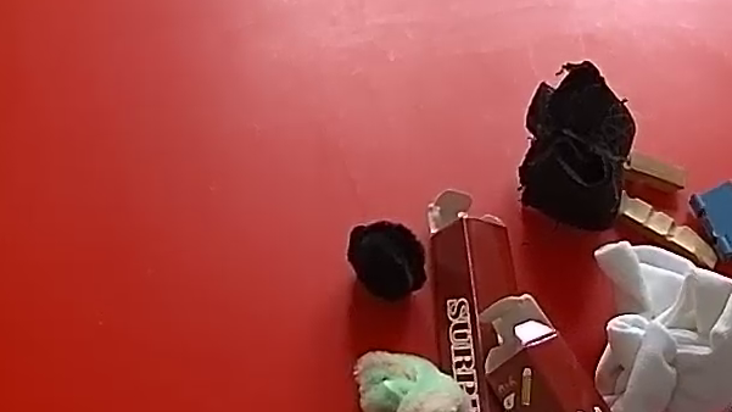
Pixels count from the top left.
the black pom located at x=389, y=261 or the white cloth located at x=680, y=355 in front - The white cloth.
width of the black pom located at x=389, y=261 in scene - 2.5 cm.
